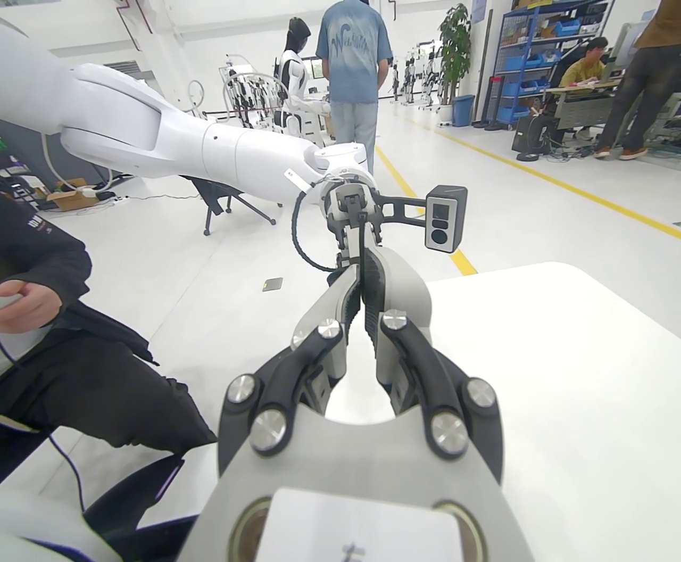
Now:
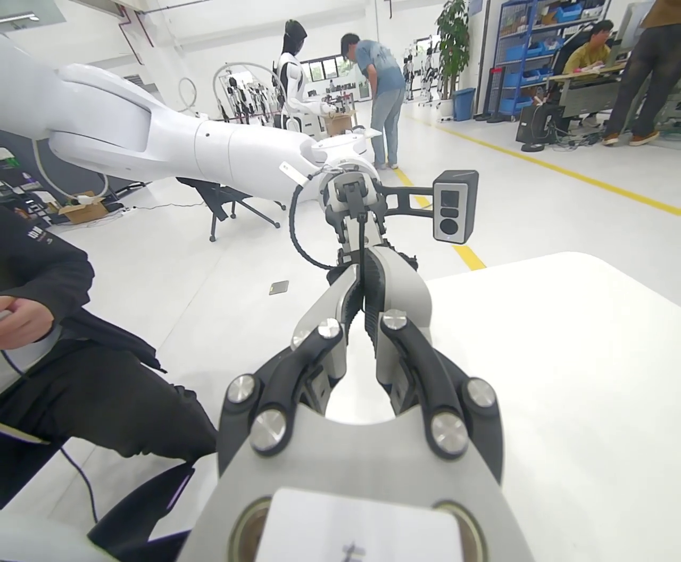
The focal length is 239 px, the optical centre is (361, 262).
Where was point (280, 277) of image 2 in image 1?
[274, 273]
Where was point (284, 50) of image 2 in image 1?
[287, 47]
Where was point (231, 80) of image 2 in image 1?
[231, 72]
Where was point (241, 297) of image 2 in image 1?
[234, 293]
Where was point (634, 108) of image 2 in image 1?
[625, 124]
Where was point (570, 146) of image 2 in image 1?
[563, 157]
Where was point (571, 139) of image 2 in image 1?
[565, 150]
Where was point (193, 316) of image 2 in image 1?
[184, 310]
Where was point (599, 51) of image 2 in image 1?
[594, 67]
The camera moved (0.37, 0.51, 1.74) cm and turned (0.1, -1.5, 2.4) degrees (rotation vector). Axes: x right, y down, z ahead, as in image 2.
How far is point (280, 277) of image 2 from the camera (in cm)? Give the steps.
Match in image 1: (274, 273)
Lens distortion: small
With the camera's turn undone = (274, 273) rotated by (-0.1, 1.5, -2.4) degrees = (282, 277)
Parallax in x = 282 − 280 = 2 px, too small to triangulate
Depth by eye ≈ 170.9 cm
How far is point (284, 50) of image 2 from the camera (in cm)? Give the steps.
Match in image 1: (287, 47)
Lens distortion: small
With the camera's turn undone = (287, 47) rotated by (-0.1, 1.5, -2.4) degrees = (285, 53)
Parallax in y = 53 − 50 = 3 px, too small to triangulate
Depth by eye ≈ 213.2 cm
